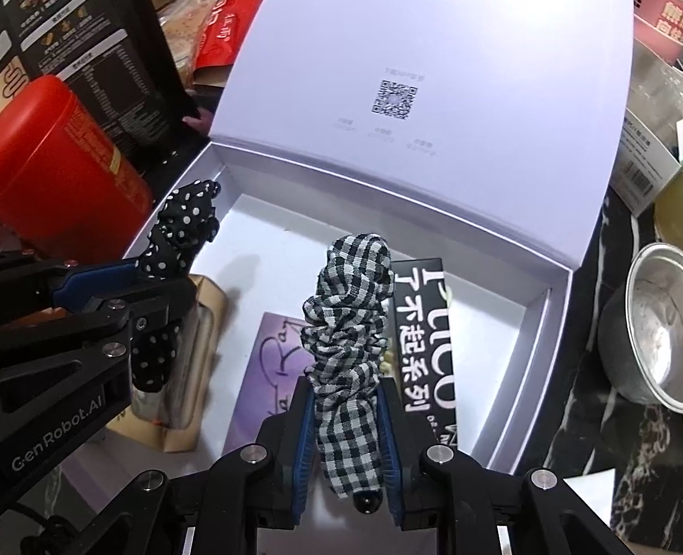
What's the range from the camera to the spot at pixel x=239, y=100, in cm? 18.6 cm
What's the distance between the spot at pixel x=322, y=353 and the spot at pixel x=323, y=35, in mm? 170 mm
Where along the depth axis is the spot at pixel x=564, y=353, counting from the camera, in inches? 6.9 in
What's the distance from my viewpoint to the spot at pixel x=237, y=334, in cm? 20.2 cm
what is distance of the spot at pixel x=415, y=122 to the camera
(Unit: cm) 15.2 cm
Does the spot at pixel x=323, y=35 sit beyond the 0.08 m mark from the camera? Yes
